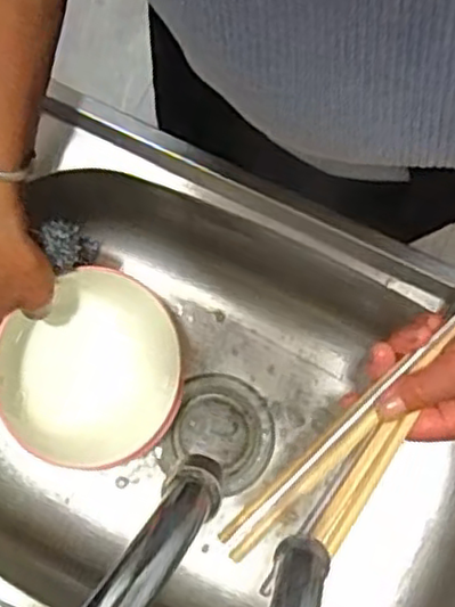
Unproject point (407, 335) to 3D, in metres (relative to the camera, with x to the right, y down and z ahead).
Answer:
(0.107, 0.019, 0.474)

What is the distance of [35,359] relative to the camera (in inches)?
24.75

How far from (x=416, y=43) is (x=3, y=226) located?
30.4 centimetres

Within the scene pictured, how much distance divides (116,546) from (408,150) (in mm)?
495

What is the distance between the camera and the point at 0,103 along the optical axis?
1.537 feet

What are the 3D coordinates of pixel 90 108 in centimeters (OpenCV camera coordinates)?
(-10.3, -14.7, 57.3)

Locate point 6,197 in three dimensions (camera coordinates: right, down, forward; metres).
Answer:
(-0.143, -0.068, 0.488)

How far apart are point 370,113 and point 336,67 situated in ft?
0.082

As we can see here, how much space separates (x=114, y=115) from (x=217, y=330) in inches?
9.62

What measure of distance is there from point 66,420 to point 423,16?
1.475 feet

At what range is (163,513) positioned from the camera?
27.8 cm

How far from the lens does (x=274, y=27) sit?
0.290 meters

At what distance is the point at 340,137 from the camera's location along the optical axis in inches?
12.72

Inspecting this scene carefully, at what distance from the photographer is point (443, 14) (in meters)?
0.275

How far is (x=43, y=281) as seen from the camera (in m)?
0.539

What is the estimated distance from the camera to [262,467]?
715mm

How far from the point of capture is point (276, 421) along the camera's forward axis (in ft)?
2.368
